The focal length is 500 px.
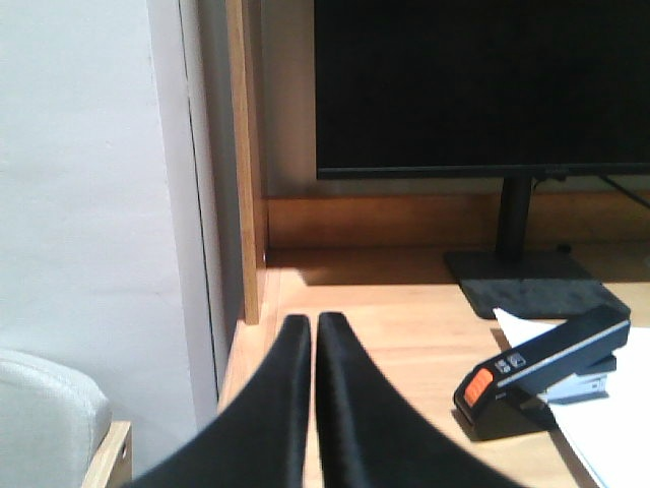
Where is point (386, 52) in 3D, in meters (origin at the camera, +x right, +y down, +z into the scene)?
(0.077, -0.181, 0.526)

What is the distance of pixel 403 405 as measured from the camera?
0.258 ft

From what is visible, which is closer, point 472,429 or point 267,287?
point 472,429

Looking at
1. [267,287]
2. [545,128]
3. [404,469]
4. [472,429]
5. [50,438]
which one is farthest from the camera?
[267,287]

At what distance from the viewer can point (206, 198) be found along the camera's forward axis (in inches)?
25.72

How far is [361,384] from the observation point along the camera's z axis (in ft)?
0.275

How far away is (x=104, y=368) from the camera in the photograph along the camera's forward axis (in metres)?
0.581

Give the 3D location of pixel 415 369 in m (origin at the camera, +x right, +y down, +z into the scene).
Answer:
(0.098, 0.138, 0.480)

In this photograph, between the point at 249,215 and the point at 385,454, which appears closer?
the point at 385,454

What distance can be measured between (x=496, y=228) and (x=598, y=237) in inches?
6.32

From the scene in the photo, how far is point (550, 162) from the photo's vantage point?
1.851 feet

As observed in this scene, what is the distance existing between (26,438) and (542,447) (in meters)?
0.481

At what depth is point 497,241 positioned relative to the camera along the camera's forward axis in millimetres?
711

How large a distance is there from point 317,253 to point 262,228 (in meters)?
0.119

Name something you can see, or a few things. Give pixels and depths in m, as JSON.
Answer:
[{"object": "desk", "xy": [406, 324], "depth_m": 0.554}, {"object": "stapler", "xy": [542, 372], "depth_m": 0.400}, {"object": "paper", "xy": [609, 417], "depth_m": 0.404}]

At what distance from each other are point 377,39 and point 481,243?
381mm

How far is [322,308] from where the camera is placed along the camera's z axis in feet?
1.965

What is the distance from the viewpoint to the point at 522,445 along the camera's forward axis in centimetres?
39.0
